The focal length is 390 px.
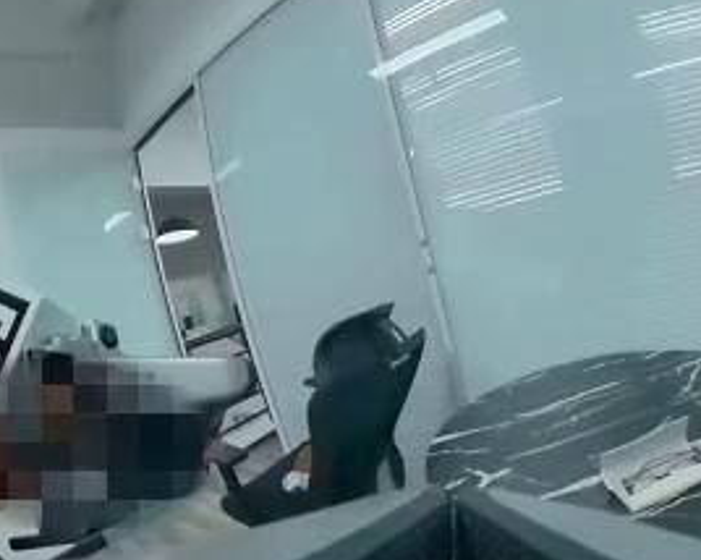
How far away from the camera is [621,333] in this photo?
0.92 meters

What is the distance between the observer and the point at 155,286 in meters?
2.67

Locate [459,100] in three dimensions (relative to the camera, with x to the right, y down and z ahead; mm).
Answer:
(323, -570, 1147)

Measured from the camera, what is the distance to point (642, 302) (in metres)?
0.88

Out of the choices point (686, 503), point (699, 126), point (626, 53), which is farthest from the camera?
point (626, 53)

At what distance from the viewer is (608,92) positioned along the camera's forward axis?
858mm

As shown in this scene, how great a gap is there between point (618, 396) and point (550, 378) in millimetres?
242

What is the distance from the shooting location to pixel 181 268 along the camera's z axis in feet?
9.09

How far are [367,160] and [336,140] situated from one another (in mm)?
178

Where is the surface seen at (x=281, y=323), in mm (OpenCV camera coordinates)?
(-324, 198, 1852)

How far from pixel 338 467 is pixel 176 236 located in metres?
2.20

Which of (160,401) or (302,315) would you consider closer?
(160,401)

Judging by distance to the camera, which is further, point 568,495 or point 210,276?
point 210,276

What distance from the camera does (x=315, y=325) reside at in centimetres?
170.8

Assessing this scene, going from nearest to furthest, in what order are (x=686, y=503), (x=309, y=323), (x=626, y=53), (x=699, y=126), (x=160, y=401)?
(x=160, y=401) → (x=686, y=503) → (x=699, y=126) → (x=626, y=53) → (x=309, y=323)

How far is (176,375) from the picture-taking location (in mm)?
219

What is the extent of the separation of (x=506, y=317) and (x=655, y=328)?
44.7 cm

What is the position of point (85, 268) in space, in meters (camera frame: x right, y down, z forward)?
(-1.671, -0.079, 2.359)

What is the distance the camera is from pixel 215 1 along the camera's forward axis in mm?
1896

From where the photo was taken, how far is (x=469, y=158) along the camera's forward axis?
3.785 feet

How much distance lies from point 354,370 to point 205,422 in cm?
72.9

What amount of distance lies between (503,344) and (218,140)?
169.7cm

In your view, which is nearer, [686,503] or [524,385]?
[686,503]
